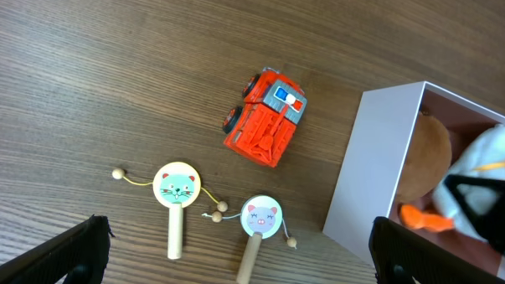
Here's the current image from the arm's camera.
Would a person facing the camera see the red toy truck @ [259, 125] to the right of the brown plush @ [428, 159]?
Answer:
yes
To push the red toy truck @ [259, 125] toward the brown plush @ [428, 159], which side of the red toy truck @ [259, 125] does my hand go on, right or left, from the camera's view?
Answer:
left
